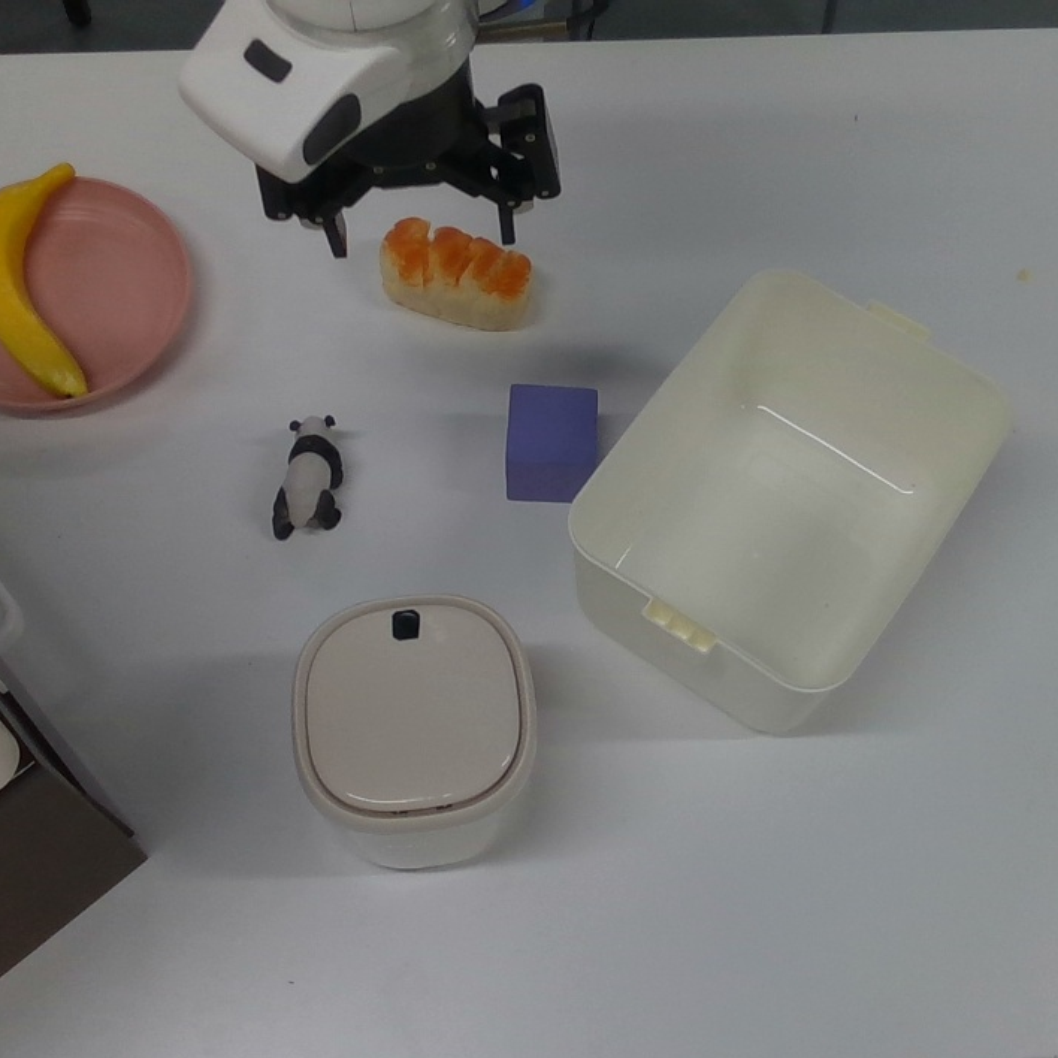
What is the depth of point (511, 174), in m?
0.690
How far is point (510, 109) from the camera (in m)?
0.642
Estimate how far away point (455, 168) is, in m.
0.654
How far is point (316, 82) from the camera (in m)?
0.527
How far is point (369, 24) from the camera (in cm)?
51.7
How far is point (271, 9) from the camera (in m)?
0.533
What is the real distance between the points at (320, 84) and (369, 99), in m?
0.024
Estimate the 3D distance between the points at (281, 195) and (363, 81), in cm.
15.0
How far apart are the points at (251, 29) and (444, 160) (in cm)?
13.5
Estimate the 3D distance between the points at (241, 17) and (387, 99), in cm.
6.5
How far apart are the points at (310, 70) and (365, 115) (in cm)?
3.2
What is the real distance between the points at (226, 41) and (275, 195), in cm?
13.6
